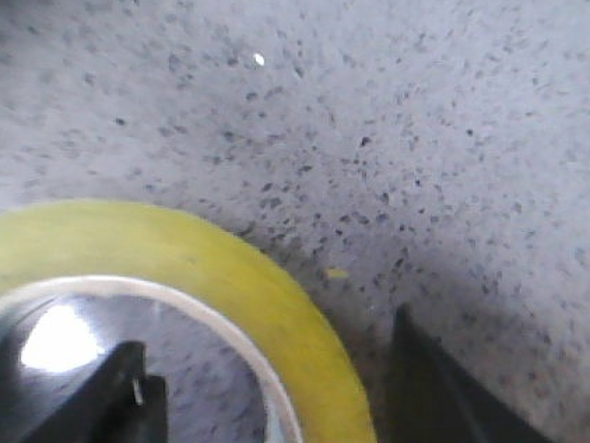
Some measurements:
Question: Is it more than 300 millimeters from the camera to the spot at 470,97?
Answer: No.

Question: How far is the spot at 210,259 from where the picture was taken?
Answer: About 135 millimeters.

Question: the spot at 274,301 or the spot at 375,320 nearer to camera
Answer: The spot at 274,301.

